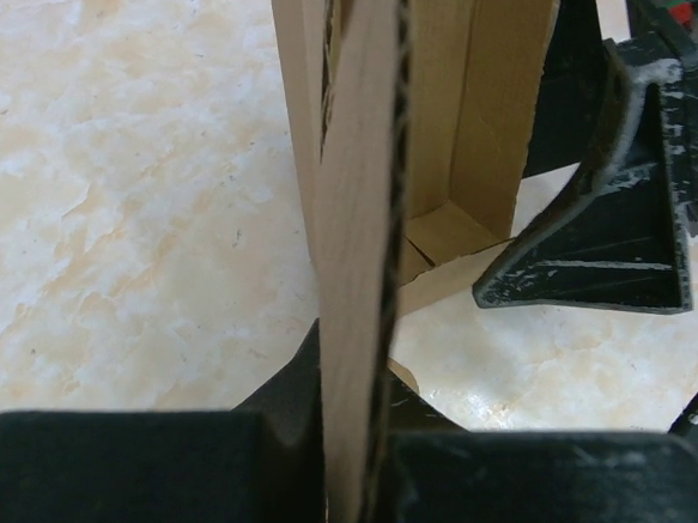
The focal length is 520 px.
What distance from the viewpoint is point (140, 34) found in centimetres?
35.8

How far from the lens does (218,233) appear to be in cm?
29.6

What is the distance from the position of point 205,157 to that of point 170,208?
4.1 centimetres

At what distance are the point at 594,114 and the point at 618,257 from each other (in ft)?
0.305

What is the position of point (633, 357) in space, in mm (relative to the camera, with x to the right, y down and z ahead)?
(154, 52, 282)

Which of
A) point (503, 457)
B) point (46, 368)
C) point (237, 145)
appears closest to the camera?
point (503, 457)

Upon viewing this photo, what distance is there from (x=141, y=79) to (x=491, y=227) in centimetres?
24.6

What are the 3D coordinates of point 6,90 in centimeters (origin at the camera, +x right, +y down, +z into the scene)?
(-22.4, -11.2, 32.9)

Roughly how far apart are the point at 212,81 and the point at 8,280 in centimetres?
17.5

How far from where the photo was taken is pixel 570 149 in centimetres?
26.4

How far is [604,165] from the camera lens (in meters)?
0.159

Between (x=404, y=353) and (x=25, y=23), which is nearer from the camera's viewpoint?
(x=404, y=353)

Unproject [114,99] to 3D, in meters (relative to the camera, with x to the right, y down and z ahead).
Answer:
(-0.153, -0.105, 0.332)

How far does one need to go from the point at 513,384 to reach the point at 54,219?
27.1 centimetres

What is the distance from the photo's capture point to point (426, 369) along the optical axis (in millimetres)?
271

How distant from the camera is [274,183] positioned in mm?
313

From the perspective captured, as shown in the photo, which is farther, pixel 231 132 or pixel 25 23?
pixel 25 23

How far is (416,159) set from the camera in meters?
0.260

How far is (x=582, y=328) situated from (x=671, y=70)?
0.180 meters

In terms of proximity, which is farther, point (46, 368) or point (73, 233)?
point (73, 233)

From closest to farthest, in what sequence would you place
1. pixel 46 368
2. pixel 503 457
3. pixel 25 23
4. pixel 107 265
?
pixel 503 457 → pixel 46 368 → pixel 107 265 → pixel 25 23

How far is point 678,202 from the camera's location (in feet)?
0.544

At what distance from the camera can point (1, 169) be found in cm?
30.4
